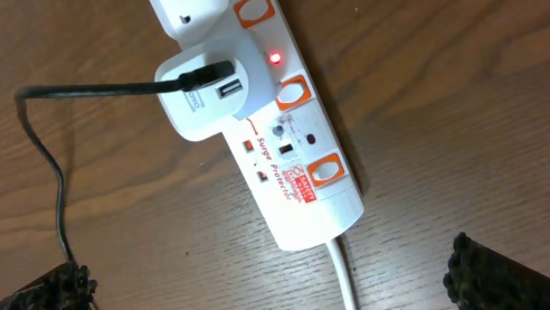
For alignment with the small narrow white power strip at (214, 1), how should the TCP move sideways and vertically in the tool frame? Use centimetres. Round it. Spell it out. Left two centimetres / up six centimetres
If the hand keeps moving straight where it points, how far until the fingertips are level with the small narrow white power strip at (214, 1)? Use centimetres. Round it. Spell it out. Sixteen centimetres
